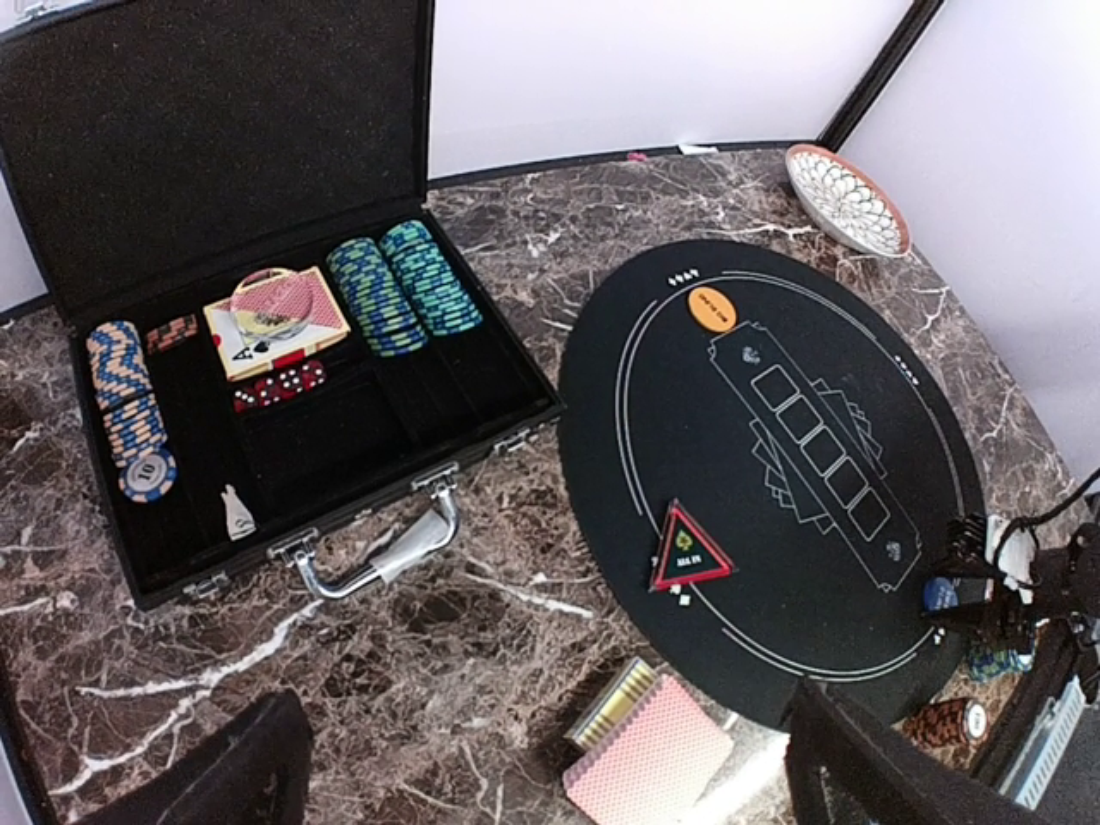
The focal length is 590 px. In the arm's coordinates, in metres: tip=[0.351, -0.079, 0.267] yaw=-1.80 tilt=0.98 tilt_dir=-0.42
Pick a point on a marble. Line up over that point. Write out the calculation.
Marble: pixel (444, 679)
Spot straight below the gripper: (429, 729)
Error right in the image ≈ 0.007 m
Error up in the image ≈ 0.030 m
Image right, in the arm's axes = (cos(yaw), sin(yaw)) = (cos(-1.80), sin(-1.80)) = (-0.227, -0.974)
Image up, in the arm's axes = (-sin(yaw), cos(yaw)) = (0.974, -0.227)
Move = error right × image right + error up × image up = 0.007 × (-0.227, -0.974) + 0.030 × (0.974, -0.227) = (0.028, -0.014) m
New position = tip + move = (0.351, -0.079) + (0.028, -0.014) = (0.379, -0.093) m
Distance to move = √(0.028² + (-0.014)²) = 0.031 m
Lined up before the move (within 0.02 m)? 0.031 ≥ 0.02, so no
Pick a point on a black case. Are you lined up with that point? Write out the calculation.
Black case: pixel (193, 145)
Spot straight below the gripper: (429, 729)
Error right in the image ≈ -0.197 m
Error up in the image ≈ 0.307 m
Image right, in the arm's axes = (cos(yaw), sin(yaw)) = (cos(-1.80), sin(-1.80)) = (-0.227, -0.974)
Image up, in the arm's axes = (-sin(yaw), cos(yaw)) = (0.974, -0.227)
Move = error right × image right + error up × image up = -0.197 × (-0.227, -0.974) + 0.307 × (0.974, -0.227) = (0.344, 0.122) m
New position = tip + move = (0.351, -0.079) + (0.344, 0.122) = (0.695, 0.043) m
Distance to move = √(0.344² + 0.122²) = 0.365 m
Lined up (within 0.02 m)? 0.365 ≥ 0.02, so no
